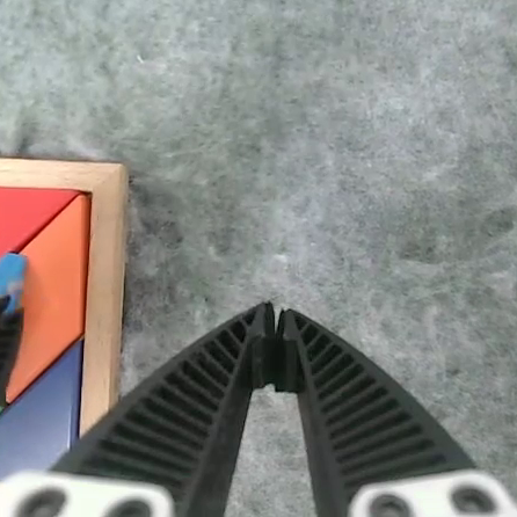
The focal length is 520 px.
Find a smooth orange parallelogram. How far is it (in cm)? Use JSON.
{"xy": [53, 297], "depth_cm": 18.4}
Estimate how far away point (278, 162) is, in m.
0.197
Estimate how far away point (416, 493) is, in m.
0.076
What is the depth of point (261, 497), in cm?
19.1
